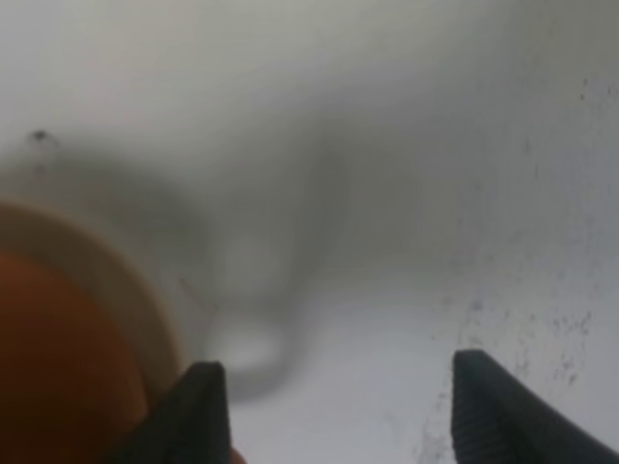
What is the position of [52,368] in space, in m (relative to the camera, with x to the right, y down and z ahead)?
(-0.051, 0.027, 0.117)

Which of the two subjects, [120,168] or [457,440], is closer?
[457,440]

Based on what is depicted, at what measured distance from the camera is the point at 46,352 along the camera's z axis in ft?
0.388

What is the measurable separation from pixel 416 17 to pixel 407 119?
29 mm

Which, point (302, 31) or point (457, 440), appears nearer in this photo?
point (457, 440)

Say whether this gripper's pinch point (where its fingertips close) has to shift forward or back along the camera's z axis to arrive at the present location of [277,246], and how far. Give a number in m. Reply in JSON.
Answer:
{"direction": "forward", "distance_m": 0.049}

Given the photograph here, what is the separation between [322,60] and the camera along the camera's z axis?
168 millimetres

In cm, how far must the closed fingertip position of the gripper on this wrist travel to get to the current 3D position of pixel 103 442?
4.5

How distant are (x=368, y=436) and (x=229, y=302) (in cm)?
5.8

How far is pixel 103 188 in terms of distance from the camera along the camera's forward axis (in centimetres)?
16.3

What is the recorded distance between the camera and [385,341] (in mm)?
175

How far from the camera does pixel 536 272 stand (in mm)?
178

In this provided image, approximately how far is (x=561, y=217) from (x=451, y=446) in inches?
3.01

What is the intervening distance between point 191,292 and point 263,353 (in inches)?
1.08

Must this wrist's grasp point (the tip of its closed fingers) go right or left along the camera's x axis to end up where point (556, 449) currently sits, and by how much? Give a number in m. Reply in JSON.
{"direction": "right", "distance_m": 0.030}

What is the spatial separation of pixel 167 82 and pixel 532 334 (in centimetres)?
13.0

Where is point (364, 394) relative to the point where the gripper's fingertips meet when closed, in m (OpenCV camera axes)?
(0.013, 0.018, 0.055)

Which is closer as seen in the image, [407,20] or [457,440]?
[457,440]

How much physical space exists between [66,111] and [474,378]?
0.125 m

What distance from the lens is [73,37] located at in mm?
160

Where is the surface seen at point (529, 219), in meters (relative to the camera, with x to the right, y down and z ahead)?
(0.065, -0.004, 0.177)

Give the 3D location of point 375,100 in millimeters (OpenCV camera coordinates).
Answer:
(18, -38, 170)

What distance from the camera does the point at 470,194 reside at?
174 mm

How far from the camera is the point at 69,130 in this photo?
0.161 meters

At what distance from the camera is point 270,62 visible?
16.6 cm
